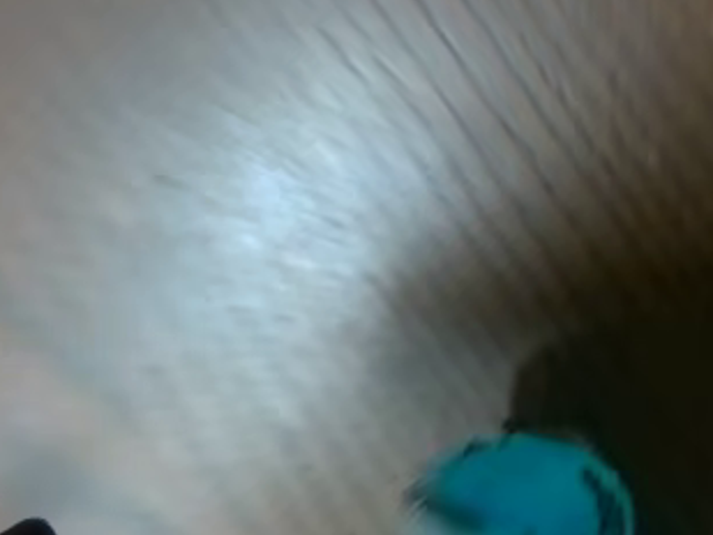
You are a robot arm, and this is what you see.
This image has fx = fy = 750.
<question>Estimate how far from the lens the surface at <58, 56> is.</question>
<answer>Around 4.9 inches.</answer>
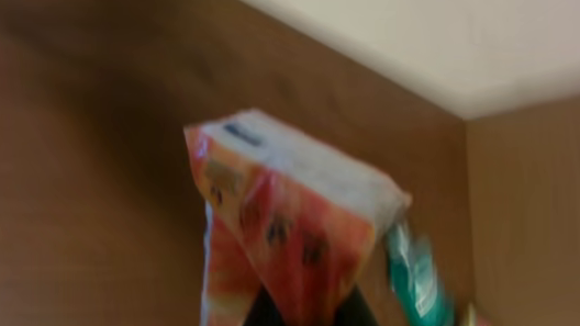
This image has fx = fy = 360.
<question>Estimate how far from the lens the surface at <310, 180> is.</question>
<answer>Around 3.3 inches.</answer>
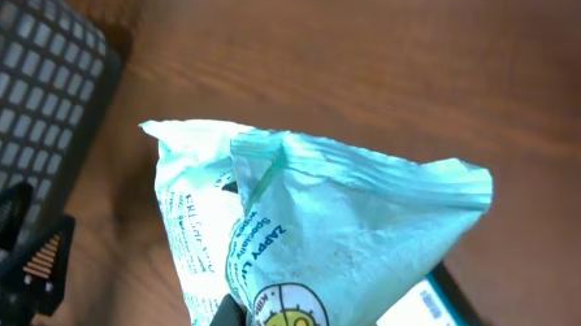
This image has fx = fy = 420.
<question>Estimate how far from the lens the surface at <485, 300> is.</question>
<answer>Around 14.9 inches.</answer>
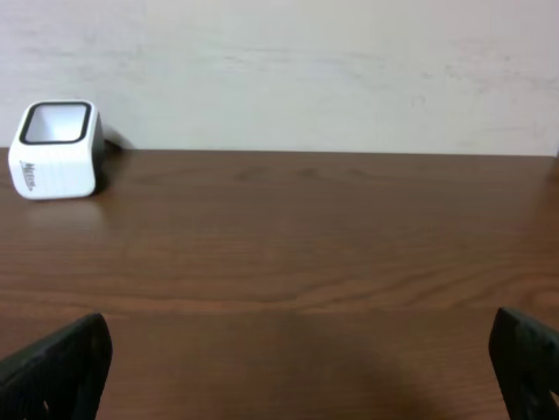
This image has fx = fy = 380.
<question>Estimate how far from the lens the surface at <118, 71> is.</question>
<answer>Around 21.2 inches.</answer>
